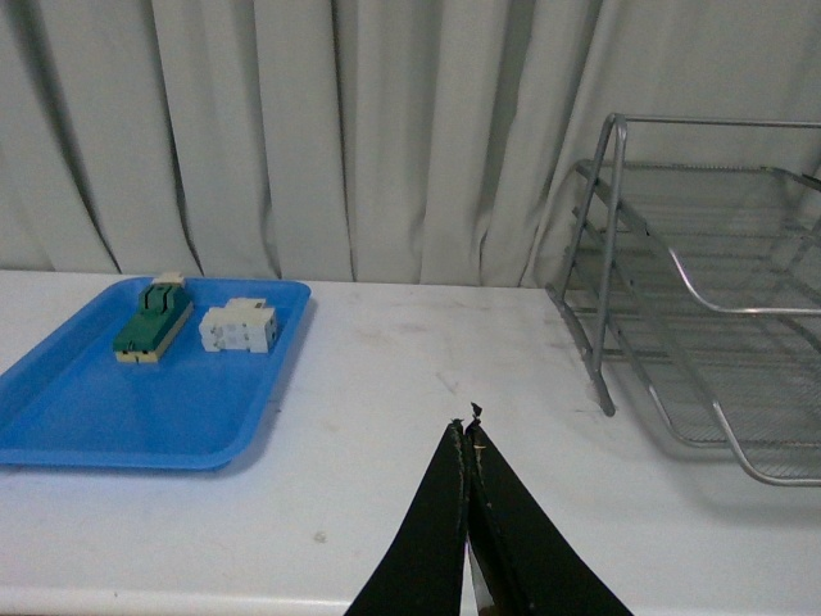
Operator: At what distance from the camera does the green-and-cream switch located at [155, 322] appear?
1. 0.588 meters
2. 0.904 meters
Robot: 1.
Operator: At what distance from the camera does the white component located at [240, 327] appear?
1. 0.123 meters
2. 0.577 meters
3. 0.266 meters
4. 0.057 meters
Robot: 2.
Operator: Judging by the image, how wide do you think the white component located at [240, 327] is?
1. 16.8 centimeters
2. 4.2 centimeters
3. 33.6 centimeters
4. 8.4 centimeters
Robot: 4.
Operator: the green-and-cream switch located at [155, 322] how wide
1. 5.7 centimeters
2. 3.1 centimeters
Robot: 1.
